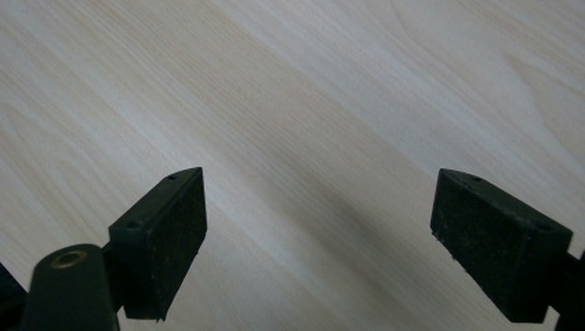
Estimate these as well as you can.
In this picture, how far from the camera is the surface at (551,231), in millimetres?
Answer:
Looks like 62 millimetres.
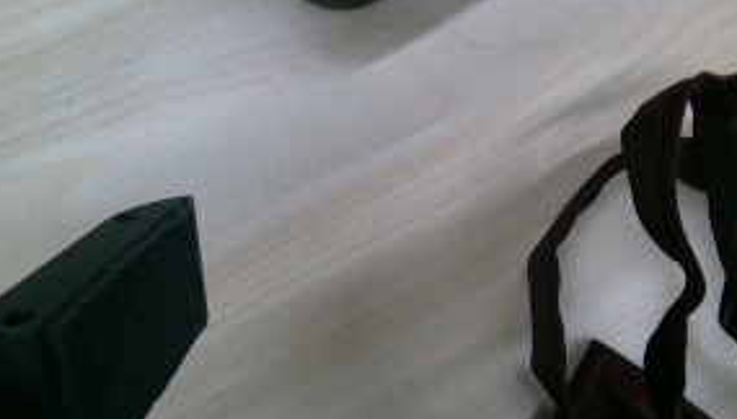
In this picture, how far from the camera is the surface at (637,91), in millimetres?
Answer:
Looks like 141 millimetres.
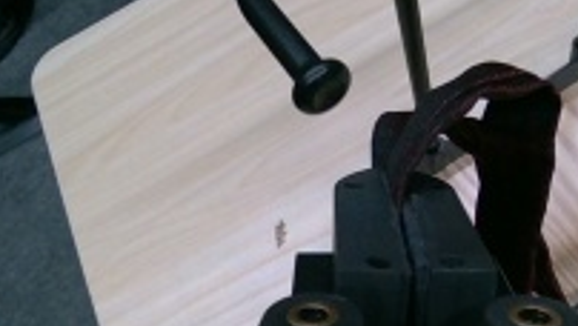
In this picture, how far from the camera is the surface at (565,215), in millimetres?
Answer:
Looks like 279 millimetres.
